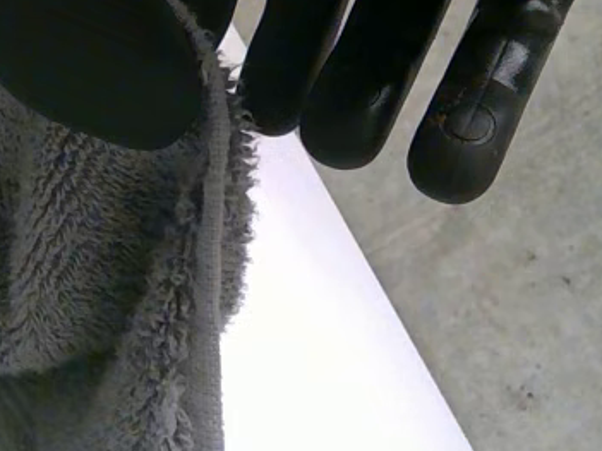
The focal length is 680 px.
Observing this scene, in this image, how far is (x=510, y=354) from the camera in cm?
70.2

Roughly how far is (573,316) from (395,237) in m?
0.196

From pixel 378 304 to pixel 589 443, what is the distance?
0.757ft

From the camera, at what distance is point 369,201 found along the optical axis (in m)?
0.785

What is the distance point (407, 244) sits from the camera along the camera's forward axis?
0.761 metres

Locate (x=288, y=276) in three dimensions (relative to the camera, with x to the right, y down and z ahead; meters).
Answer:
(-0.011, 0.044, 0.594)

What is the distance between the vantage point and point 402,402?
25.02 inches

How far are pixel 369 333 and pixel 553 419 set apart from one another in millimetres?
196

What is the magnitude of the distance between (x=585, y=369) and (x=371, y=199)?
276 millimetres

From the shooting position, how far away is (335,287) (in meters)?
0.656

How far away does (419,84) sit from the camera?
2.534 ft

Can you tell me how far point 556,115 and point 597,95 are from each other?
42 millimetres

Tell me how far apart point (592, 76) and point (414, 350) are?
33.2cm

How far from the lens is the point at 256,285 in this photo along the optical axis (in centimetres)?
53.7

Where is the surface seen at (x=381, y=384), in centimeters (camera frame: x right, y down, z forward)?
(7.0, 14.1, 61.7)

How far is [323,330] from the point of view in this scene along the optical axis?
0.587 m

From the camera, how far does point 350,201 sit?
0.795 metres

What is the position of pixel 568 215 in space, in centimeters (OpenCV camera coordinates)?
(26.3, -1.1, 68.9)
